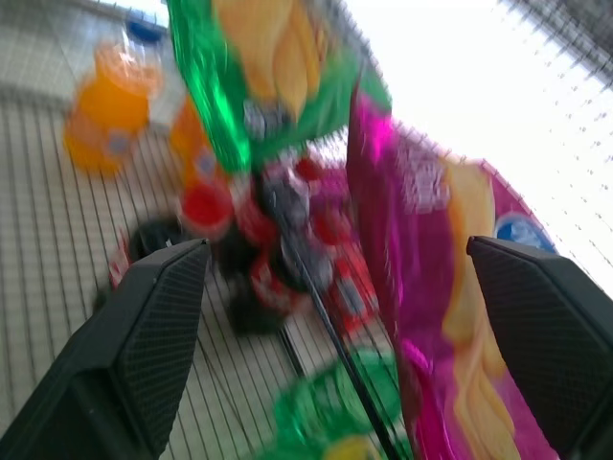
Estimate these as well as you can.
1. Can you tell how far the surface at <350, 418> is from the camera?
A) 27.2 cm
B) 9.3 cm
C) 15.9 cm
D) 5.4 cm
A)
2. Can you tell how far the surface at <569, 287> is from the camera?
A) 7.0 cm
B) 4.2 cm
A)
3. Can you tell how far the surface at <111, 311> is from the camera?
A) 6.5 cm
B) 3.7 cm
A)
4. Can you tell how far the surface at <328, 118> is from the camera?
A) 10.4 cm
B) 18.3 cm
B)
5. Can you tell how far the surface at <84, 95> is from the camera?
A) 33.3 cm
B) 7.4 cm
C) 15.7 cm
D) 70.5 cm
A)
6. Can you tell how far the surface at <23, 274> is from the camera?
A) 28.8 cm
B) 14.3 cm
A)
